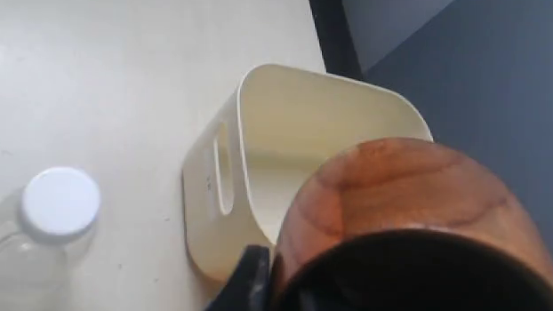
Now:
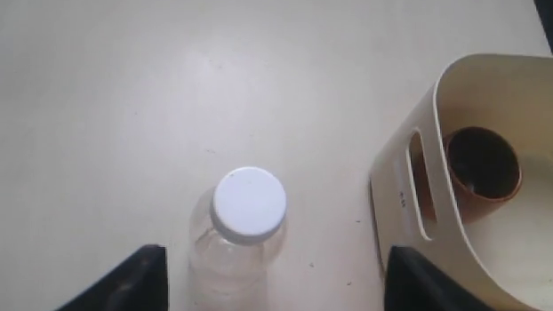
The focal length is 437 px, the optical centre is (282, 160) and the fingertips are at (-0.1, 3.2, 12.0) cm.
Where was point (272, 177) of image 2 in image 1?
[85, 177]
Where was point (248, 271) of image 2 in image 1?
[51, 277]
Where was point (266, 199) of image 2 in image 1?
[79, 198]
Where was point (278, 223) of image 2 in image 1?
[93, 220]
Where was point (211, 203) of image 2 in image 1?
[17, 205]
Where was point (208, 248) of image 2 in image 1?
[1, 257]
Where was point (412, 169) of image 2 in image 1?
[218, 155]
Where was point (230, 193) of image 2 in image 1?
[41, 193]
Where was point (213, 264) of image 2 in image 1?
[9, 274]
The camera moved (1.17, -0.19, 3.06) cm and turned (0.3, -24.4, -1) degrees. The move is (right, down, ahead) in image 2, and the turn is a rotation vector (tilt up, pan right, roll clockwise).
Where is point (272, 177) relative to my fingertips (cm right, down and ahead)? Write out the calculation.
Same point in image 1: (85, 177)
Lens distortion: too large to triangulate
Depth by eye ≈ 23.5 cm
Right of the camera = (x − centre x) × depth ÷ focal length = (272 − 282) × 23.5 ÷ 437 = -0.5 cm
Down from the camera = (y − centre y) × depth ÷ focal length = (177 − 160) × 23.5 ÷ 437 = 0.9 cm
Offset = (right, down, depth) − fingertips = (-0.5, 0.9, 23.5) − (-0.1, 3.2, 12.0) = (-0.4, -2.3, 11.5) cm
Between the fingers? no
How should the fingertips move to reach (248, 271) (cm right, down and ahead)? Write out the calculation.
Same point in image 1: (51, 277)
Lens distortion: too large to triangulate
Depth by eye ≈ 29.7 cm
Right of the camera = (x − centre x) × depth ÷ focal length = (248 − 282) × 29.7 ÷ 437 = -2.3 cm
Down from the camera = (y − centre y) × depth ÷ focal length = (271 − 160) × 29.7 ÷ 437 = 7.5 cm
Offset = (right, down, depth) − fingertips = (-2.3, 7.5, 29.7) − (-0.1, 3.2, 12.0) = (-2.2, 4.3, 17.7) cm
Between the fingers? no
